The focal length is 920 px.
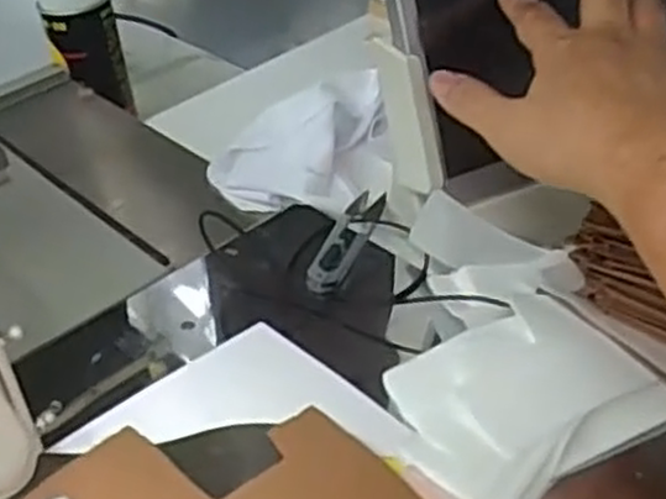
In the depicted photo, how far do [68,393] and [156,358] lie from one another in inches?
1.90

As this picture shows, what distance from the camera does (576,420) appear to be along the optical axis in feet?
1.39

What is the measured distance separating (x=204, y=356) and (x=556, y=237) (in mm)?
207

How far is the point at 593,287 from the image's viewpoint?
1.578 ft

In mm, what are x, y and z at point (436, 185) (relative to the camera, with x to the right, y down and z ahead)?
(58, -35, 512)

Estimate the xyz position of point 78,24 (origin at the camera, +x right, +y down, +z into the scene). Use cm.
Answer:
(-22.5, -20.0, 80.4)

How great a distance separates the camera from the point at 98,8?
80.3 cm

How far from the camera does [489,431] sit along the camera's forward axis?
0.42 m

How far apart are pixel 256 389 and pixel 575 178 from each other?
18.6 cm

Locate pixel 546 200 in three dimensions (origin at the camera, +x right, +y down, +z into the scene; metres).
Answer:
(0.120, -0.028, 0.521)

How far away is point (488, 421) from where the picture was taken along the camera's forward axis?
16.81 inches

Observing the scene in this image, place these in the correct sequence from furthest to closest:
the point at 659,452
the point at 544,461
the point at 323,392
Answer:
1. the point at 659,452
2. the point at 323,392
3. the point at 544,461

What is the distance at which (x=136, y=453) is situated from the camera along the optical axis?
0.43 meters

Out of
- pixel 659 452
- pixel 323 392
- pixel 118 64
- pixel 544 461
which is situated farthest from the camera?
pixel 118 64

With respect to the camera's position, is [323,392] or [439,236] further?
[439,236]

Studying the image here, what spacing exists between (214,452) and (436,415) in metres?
0.11

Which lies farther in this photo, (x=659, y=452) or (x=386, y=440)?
(x=659, y=452)

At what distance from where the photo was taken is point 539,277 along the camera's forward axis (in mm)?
495

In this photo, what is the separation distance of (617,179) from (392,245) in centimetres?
20.2

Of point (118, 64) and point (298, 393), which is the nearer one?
point (298, 393)

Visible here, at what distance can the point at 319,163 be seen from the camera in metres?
0.62

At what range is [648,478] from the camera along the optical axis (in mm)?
501

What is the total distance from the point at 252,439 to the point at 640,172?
21.4 centimetres
